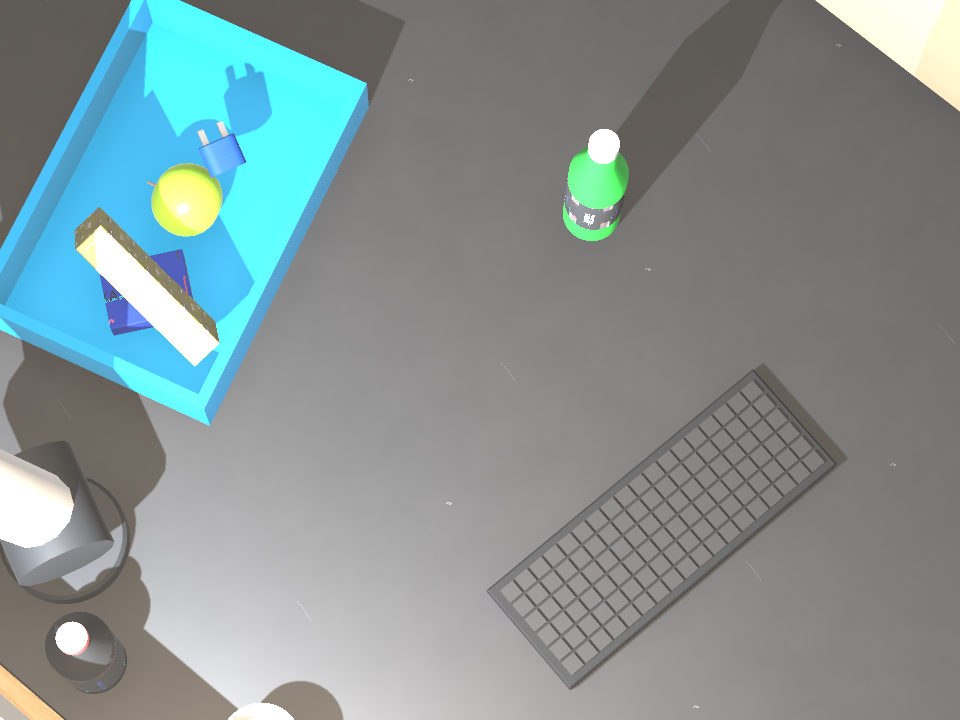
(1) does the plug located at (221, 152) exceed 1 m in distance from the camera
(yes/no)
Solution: Yes
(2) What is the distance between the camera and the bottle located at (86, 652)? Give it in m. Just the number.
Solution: 2.57
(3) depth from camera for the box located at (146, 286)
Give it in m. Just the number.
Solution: 2.68
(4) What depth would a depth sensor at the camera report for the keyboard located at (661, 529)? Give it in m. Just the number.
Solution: 2.74
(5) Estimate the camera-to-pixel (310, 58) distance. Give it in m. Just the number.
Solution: 2.80
